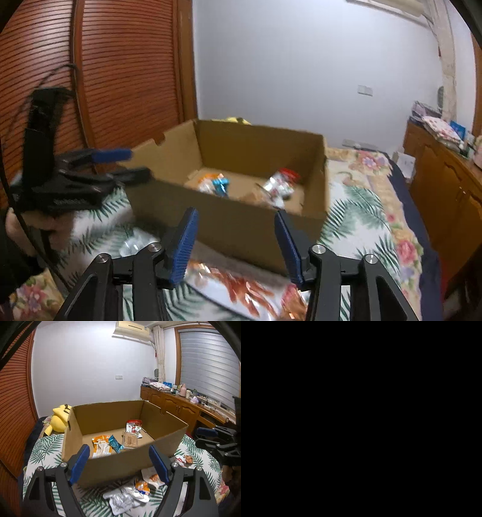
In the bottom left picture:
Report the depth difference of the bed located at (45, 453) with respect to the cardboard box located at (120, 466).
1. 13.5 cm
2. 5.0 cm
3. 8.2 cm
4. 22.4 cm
3
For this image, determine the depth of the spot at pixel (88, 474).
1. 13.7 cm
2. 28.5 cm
1
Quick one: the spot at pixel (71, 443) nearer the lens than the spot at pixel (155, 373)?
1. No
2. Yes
2
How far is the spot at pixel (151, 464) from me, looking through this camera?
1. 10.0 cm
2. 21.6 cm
2
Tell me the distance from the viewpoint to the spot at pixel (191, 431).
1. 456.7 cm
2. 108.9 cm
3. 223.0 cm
2
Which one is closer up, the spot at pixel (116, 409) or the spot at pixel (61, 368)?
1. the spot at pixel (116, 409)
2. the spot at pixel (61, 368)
1
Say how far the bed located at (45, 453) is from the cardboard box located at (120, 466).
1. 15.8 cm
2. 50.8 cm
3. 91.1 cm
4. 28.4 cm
4
